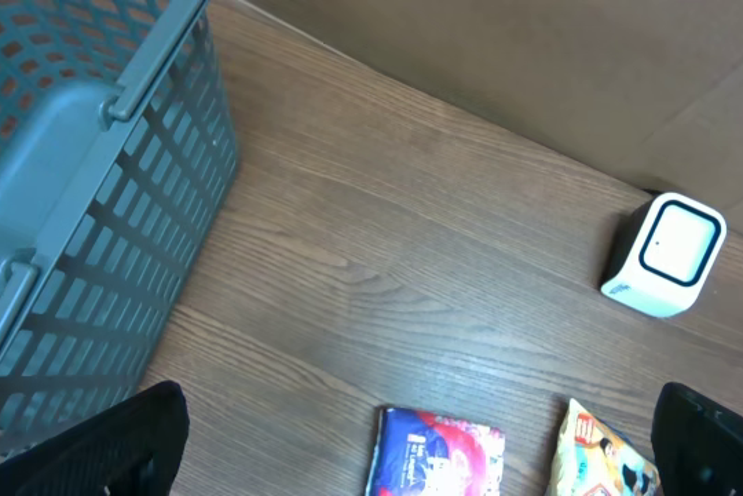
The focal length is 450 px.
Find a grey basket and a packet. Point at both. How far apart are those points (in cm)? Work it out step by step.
Grey basket: pixel (103, 149), depth ≈ 24.9 cm
Packet: pixel (436, 456), depth ≈ 41.8 cm
Difference in the image plane ≈ 31.8 cm
Depth difference = 41.8 - 24.9 = 16.9 cm
Distance = √(difference in the image plane² + depth difference²) = √(31.8² + 16.9²) = 36.0 cm
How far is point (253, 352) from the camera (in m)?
0.48
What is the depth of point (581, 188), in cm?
59.2
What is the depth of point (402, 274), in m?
0.53
